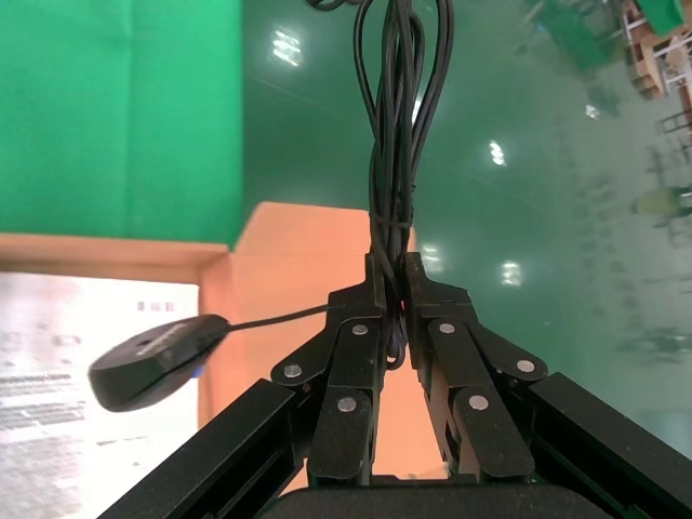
- Straight-line distance, the surface at (458, 350) to the surface at (214, 291)?
- Roughly 337 millimeters.
- which one closer to camera, the surface at (436, 330) or the surface at (214, 291)?
- The closer one is the surface at (436, 330).
- Please give distance of the surface at (298, 412) from the surface at (513, 474).
- Roughly 44 millimeters.
- Estimate the distance that separates the surface at (436, 330) and the surface at (264, 413).
- It comes to 45 millimeters.
- If I'm looking through this camera, how far away is the surface at (513, 474)?
- Looks like 72 millimeters.
- Who's farther from the camera here, the surface at (264, 413) or the surface at (24, 353)?
- The surface at (24, 353), I'd say.
- At what distance from the camera does the surface at (298, 412) appear?
- I'd say 97 millimeters.
